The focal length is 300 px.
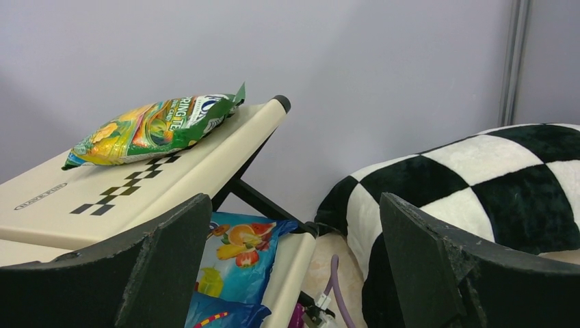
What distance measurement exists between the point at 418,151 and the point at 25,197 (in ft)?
2.678

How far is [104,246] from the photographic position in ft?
0.273

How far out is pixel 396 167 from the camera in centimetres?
63.1

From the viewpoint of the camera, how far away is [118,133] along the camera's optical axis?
27.4cm

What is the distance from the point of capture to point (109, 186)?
24.7 cm

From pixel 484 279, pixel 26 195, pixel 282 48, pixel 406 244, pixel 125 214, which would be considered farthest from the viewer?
pixel 282 48

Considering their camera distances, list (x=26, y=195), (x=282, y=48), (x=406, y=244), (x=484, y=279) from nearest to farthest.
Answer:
(x=484, y=279) < (x=406, y=244) < (x=26, y=195) < (x=282, y=48)

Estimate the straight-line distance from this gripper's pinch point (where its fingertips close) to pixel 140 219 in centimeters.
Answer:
10.1

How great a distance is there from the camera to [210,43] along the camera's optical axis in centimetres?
55.2

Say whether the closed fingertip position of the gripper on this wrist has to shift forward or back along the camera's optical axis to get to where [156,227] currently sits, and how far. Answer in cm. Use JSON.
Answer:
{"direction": "back", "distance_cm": 5.1}

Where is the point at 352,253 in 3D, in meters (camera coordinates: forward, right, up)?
(0.686, 0.134, -0.207)

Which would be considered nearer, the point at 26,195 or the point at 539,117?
the point at 26,195

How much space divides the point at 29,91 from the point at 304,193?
565 mm

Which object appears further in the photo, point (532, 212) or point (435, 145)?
point (435, 145)

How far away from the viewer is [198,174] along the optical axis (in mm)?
222

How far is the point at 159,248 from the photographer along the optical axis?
93 mm

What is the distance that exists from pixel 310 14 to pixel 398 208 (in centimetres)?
56.9

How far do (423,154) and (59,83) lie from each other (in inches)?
27.90

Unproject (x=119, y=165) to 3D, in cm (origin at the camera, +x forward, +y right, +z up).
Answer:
(28.6, -17.1, -0.2)

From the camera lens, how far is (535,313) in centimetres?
5.6

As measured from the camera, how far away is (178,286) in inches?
4.25

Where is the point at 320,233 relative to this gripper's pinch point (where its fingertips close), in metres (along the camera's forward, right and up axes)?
(0.611, 0.066, -0.159)

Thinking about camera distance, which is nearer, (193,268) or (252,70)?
(193,268)

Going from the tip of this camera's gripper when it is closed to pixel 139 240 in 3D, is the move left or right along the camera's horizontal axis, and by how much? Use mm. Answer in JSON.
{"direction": "left", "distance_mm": 46}

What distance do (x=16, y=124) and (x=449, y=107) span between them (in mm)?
948

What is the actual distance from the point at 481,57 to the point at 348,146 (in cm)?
43.3

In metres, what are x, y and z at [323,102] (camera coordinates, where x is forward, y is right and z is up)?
(0.674, 0.066, 0.141)
